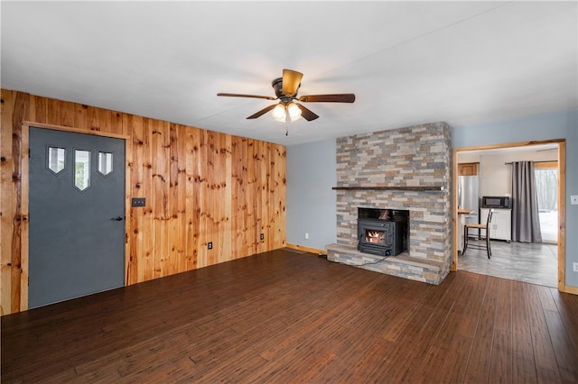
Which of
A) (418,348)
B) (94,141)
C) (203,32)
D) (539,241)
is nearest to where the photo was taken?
(203,32)

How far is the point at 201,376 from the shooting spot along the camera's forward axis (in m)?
1.84

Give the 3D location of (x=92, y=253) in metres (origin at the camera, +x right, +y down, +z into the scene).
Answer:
(-2.52, 0.79, 3.27)

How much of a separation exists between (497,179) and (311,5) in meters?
7.48

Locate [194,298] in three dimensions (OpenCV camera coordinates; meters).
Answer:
(-1.17, 1.32, 3.15)

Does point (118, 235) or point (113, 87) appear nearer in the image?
point (113, 87)

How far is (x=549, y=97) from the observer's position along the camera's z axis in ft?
9.27

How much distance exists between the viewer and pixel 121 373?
186 cm

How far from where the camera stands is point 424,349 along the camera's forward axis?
2137 millimetres

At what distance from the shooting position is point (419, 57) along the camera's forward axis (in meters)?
2.01

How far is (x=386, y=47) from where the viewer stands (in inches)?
73.6

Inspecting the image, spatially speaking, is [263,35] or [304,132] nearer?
[263,35]

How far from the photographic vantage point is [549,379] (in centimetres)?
181

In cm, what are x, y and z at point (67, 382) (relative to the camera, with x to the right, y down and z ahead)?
(-154, 133, 178)

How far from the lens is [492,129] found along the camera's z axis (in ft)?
12.4

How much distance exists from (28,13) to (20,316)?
294cm

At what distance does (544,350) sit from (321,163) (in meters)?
4.01

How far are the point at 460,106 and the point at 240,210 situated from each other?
3.86 metres

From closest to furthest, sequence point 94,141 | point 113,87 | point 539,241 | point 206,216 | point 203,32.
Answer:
point 203,32 < point 113,87 < point 94,141 < point 206,216 < point 539,241

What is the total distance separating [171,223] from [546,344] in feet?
14.9

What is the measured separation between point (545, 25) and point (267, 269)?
409 cm

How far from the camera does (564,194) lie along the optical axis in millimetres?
3352
